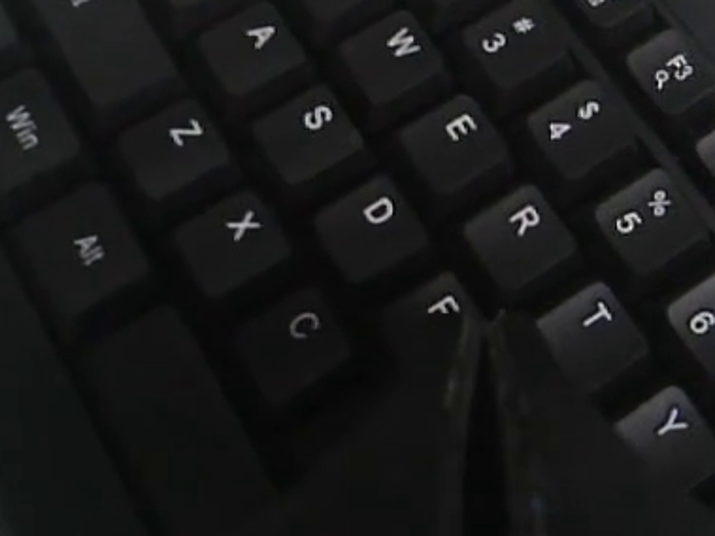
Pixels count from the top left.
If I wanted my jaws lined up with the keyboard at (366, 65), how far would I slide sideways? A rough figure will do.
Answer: 2 cm left or so.
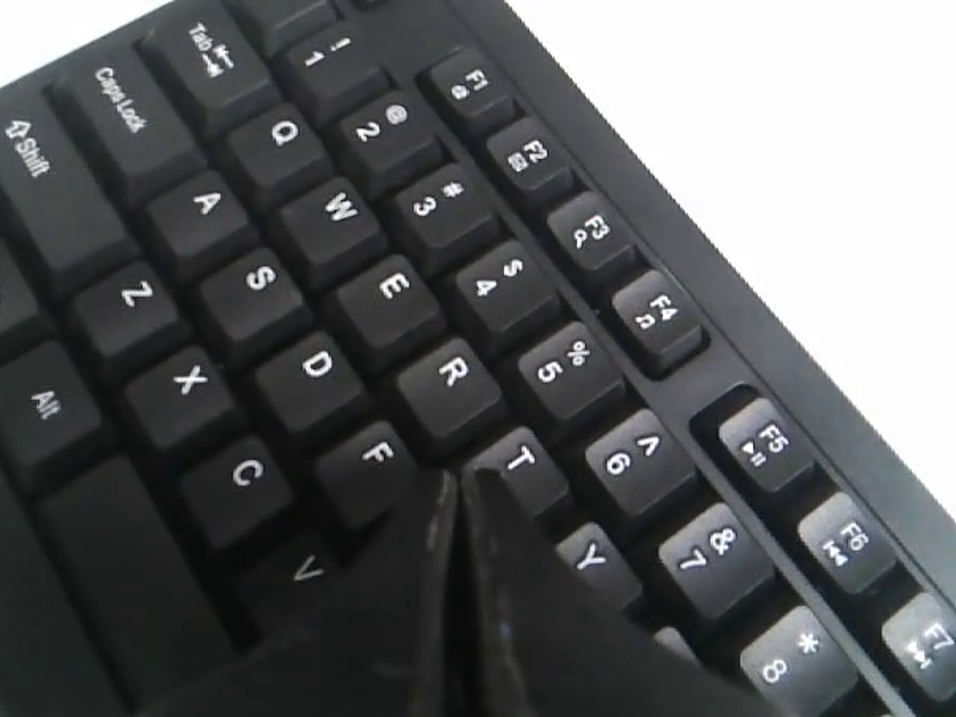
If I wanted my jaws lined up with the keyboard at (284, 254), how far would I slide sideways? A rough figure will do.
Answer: 3 cm left or so.
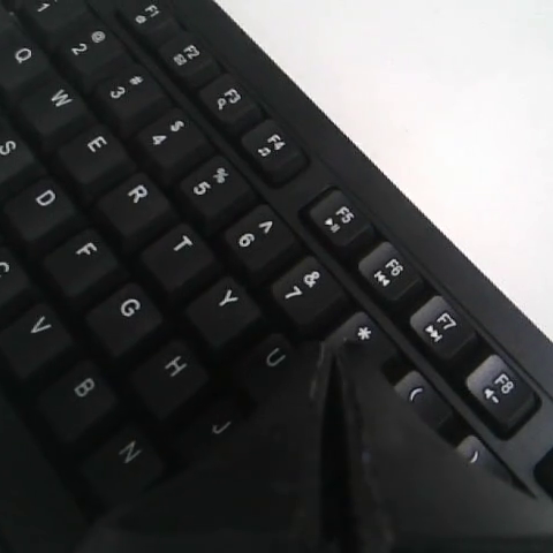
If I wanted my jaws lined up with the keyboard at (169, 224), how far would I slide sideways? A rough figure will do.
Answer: 4 cm left or so.
